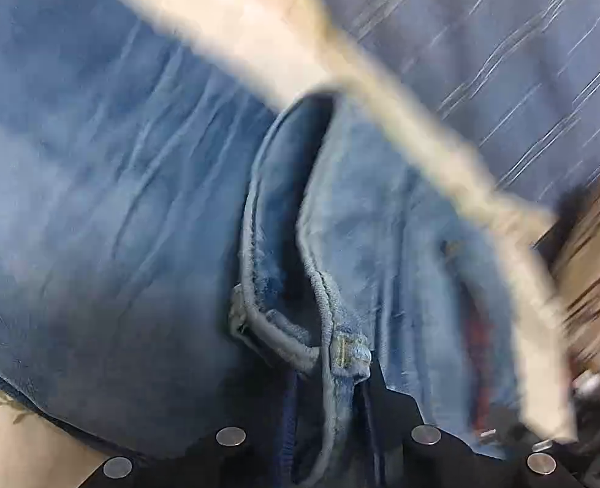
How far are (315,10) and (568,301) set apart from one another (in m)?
0.530

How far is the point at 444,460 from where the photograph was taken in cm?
6.3

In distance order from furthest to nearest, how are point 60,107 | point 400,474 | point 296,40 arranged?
point 296,40 > point 60,107 > point 400,474

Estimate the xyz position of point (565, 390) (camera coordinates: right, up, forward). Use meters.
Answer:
(0.388, -0.212, 0.424)

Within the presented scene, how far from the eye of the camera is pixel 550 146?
457mm

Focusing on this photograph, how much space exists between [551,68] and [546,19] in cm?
7.0

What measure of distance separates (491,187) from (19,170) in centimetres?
53.4

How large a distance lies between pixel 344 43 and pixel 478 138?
217 millimetres

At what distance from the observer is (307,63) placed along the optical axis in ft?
1.052

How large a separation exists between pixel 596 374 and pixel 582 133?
0.400 metres

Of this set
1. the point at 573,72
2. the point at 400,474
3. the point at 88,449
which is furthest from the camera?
the point at 573,72

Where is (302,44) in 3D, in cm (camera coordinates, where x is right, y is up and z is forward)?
(0.0, 19.3, 33.0)

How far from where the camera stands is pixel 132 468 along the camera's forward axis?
0.211 ft

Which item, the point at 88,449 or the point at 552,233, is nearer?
the point at 88,449

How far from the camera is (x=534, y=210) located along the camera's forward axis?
0.508 meters

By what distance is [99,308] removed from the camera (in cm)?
12.8

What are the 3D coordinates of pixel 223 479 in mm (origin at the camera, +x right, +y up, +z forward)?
(-16, -47, 65)

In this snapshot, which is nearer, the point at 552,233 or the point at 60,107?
the point at 60,107

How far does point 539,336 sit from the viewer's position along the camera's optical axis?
43.4 cm

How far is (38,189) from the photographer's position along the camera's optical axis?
0.420 ft

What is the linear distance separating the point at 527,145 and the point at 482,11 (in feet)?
0.667

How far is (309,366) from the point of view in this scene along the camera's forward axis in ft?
0.336

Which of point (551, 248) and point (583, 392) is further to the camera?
point (551, 248)
